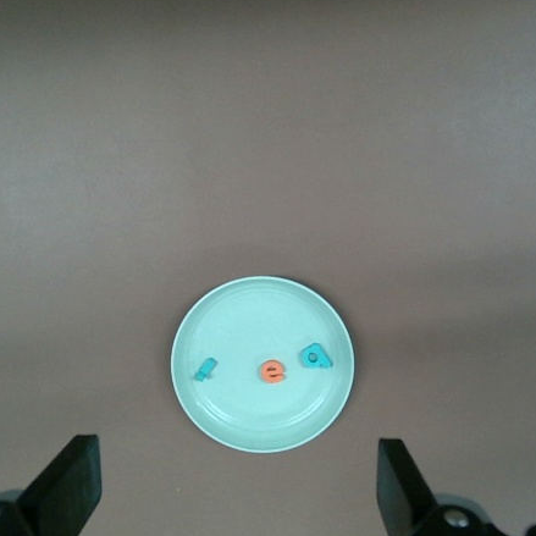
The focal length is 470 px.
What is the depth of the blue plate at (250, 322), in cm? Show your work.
True size ≈ 19.8 cm
Edge pixels: (171, 364), (353, 364)
Size in the image = 353 - 171 = 182 px
Distance = focal length · true size / size in the image = 470 · 19.8 / 182 = 51.1 cm
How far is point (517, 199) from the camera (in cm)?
50.6
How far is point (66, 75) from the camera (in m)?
0.50
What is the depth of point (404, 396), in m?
0.54
